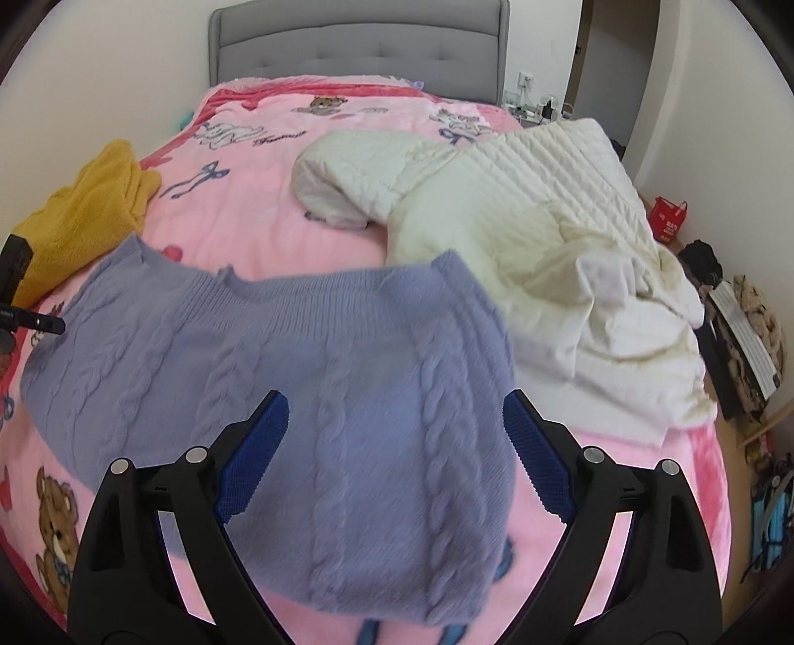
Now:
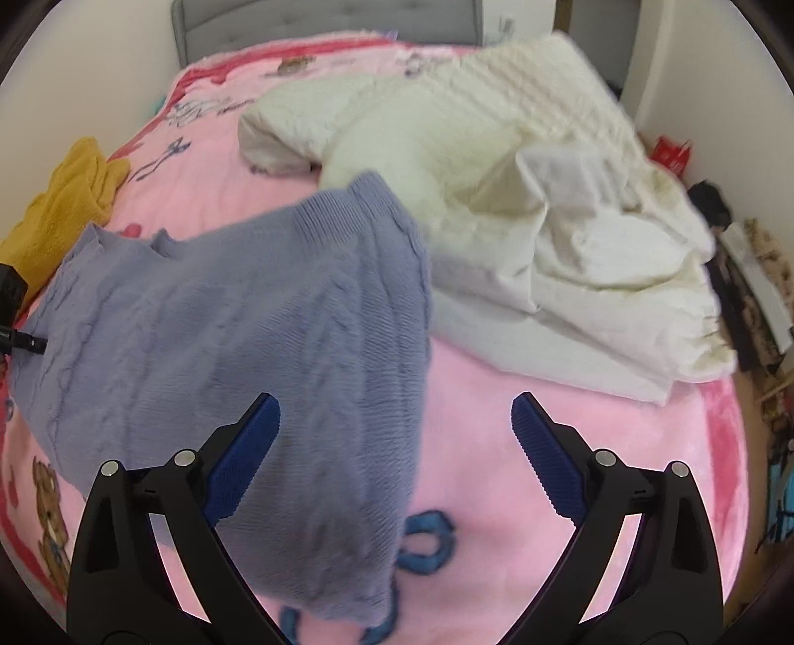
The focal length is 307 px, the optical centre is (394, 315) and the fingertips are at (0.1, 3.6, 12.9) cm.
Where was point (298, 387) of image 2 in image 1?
[421, 437]
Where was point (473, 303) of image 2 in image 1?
[529, 371]
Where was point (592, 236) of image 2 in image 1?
[618, 321]
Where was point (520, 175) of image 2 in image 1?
[578, 276]
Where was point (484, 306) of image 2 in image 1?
[537, 373]
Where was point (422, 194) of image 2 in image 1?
[482, 271]
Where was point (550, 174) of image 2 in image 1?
[596, 275]
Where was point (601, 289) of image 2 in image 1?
[621, 361]
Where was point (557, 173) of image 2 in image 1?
[602, 274]
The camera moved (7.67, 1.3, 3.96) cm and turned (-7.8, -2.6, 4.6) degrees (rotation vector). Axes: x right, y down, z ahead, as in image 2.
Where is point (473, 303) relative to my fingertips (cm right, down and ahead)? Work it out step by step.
Match in image 1: (529, 371)
Lens distortion: too large to triangulate
Estimated depth ≈ 19.0 cm
Right of the camera = (x − centre x) × depth ÷ focal length = (473 − 394) × 19.0 ÷ 307 = 4.9 cm
Down from the camera = (y − centre y) × depth ÷ focal length = (303 − 315) × 19.0 ÷ 307 = -0.7 cm
From the fingertips = (right, down, depth) − fingertips = (4.9, -0.7, 19.0) − (0.1, 3.6, 12.9) = (4.8, -4.3, 6.1) cm
Between the fingers? no
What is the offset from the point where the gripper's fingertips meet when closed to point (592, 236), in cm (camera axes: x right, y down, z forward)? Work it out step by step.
Match in image 1: (618, 321)
Lens distortion: too large to triangulate
Estimated depth ≈ 17.0 cm
Right of the camera ≈ 13.4 cm
Down from the camera ≈ -5.3 cm
From the fingertips = (right, down, depth) − fingertips = (13.4, -5.3, 17.0) − (0.1, 3.6, 12.9) = (13.3, -8.9, 4.1) cm
Between the fingers? no
